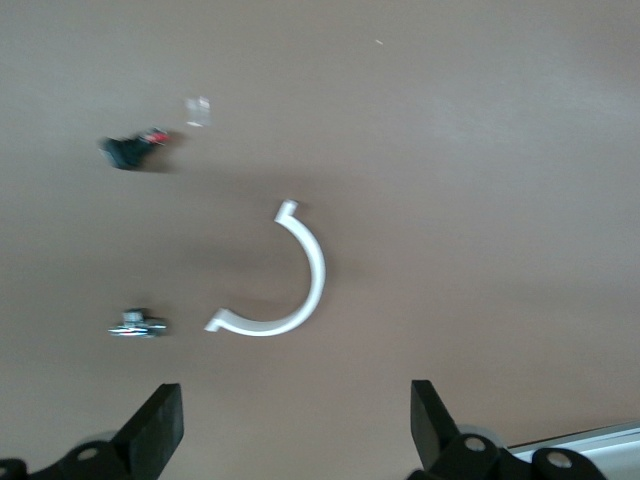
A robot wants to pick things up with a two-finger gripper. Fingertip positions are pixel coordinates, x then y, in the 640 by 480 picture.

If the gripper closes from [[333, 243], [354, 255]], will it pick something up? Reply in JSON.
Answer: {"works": false, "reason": "misses"}

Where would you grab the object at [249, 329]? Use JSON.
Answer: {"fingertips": [[298, 295], [322, 311]]}

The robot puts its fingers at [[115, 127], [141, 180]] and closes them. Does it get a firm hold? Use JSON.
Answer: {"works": true}

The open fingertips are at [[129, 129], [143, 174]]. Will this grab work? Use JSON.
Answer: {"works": true}

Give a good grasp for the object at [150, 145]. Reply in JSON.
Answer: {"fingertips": [[129, 130], [144, 172]]}

